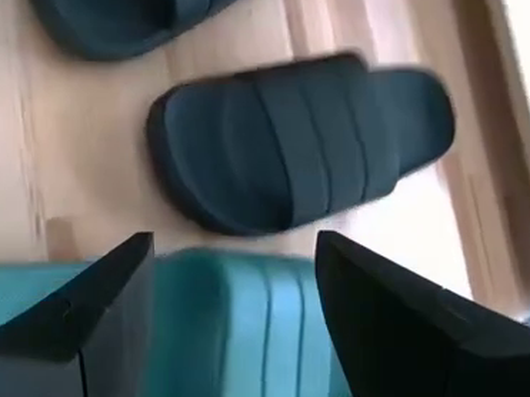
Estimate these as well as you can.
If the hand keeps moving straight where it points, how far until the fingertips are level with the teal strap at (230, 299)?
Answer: About 2.3 inches along the axis.
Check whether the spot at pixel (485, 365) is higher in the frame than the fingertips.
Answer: No.
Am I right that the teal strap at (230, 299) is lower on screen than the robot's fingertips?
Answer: Yes.
